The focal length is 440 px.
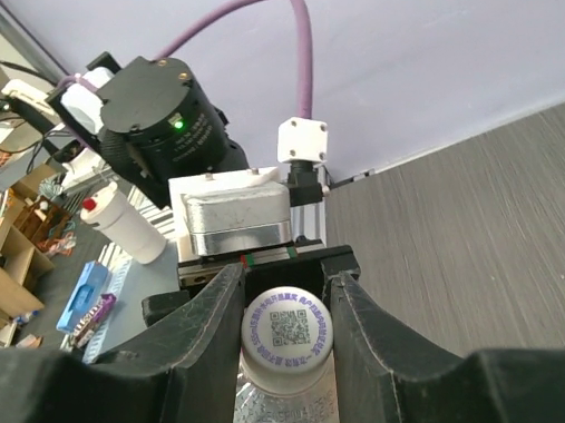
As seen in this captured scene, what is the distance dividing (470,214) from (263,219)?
49.0 cm

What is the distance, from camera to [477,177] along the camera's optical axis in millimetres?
625

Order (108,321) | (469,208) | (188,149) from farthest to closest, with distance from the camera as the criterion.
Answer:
(108,321) → (469,208) → (188,149)

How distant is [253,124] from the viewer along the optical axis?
0.781m

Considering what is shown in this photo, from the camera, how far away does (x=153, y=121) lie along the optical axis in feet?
0.731

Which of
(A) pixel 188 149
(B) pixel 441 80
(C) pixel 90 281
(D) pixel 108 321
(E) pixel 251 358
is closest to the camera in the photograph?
(E) pixel 251 358

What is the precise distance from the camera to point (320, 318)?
0.429 feet

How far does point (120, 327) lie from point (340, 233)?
0.448 meters

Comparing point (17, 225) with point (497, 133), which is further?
point (17, 225)

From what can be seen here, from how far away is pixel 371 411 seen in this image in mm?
67

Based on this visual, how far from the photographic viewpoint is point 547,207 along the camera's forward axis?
1.755ft

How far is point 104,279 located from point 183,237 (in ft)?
2.688

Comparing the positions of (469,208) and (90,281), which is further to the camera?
(90,281)

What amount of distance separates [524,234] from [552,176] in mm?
99

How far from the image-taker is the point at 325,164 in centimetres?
83.1

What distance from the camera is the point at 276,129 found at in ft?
2.576

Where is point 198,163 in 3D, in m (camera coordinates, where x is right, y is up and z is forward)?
(-0.047, 0.027, 0.250)

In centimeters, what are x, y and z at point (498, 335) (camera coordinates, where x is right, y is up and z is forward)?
(23.6, -13.6, 46.3)

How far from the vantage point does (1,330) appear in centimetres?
254.4

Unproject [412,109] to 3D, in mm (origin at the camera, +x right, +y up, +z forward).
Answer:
(222, 173, 740)

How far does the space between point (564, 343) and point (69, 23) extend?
78.0 cm

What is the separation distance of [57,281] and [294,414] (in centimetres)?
294.6
